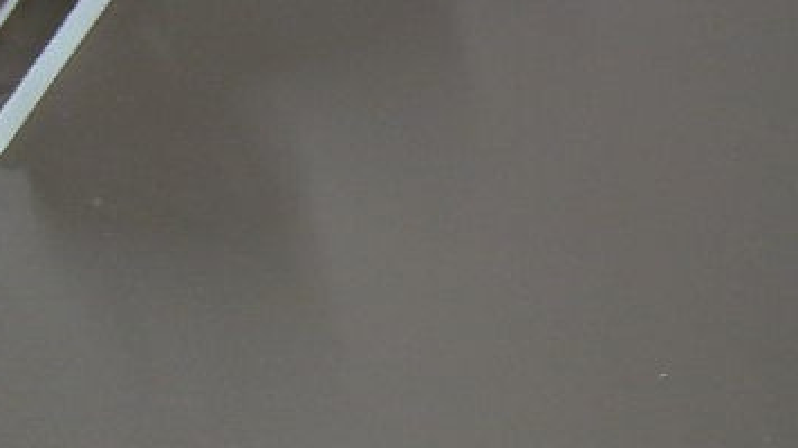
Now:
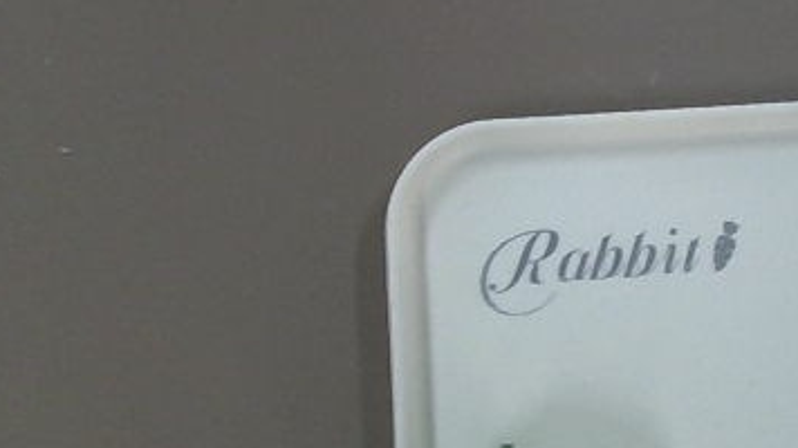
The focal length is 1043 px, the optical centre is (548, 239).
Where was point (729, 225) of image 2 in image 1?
out of view
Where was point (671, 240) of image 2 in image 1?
out of view
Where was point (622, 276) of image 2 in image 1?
out of view
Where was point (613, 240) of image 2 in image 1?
out of view
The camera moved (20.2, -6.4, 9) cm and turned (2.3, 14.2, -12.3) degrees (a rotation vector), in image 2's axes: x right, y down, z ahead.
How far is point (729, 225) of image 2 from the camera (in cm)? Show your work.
Match in image 1: out of view, so can't triangulate
Depth by eye: about 35.2 cm
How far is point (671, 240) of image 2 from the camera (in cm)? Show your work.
Match in image 1: out of view, so can't triangulate
Depth by eye: about 34.9 cm
